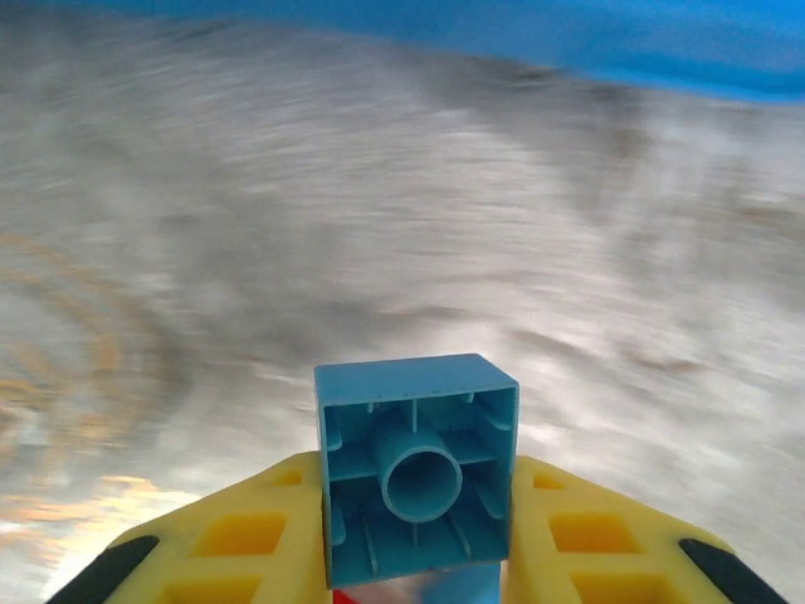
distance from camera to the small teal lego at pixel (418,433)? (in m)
approx. 0.078 m

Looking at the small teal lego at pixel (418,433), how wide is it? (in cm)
approx. 3.0 cm

